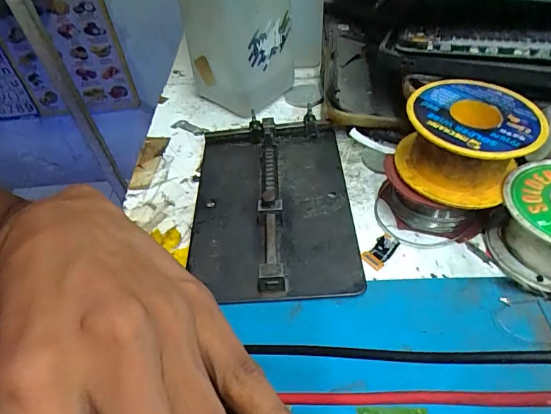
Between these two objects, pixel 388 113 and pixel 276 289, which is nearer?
pixel 276 289

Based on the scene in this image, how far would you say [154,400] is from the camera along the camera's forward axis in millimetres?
109

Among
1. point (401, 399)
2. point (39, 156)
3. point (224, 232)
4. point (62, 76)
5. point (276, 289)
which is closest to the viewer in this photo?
point (401, 399)

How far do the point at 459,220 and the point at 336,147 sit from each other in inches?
3.27

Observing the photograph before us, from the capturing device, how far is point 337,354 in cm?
13.6

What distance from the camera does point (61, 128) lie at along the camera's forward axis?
1.566 m

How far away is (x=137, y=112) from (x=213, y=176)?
4.619 feet

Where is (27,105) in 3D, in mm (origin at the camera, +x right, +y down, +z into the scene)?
(-910, -371, 1517)

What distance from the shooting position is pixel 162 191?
231 mm

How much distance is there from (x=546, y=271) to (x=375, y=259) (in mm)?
69

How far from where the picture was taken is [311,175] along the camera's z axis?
0.226 metres

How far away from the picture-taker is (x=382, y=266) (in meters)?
0.186

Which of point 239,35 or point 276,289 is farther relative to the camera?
point 239,35

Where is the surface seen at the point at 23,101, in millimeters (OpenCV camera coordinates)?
(-918, -386, 1505)

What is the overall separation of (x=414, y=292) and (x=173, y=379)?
0.352 feet

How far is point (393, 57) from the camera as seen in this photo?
0.216m

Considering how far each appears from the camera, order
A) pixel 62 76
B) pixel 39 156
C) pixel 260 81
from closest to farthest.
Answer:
pixel 260 81, pixel 62 76, pixel 39 156

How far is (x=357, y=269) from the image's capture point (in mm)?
181

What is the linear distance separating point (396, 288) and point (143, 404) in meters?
0.112

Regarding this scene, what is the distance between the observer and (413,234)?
197 mm

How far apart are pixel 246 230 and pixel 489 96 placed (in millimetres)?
123

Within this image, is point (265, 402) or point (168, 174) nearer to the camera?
point (265, 402)

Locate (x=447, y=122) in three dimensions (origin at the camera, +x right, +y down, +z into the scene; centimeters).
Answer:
(6.9, -3.4, 16.6)
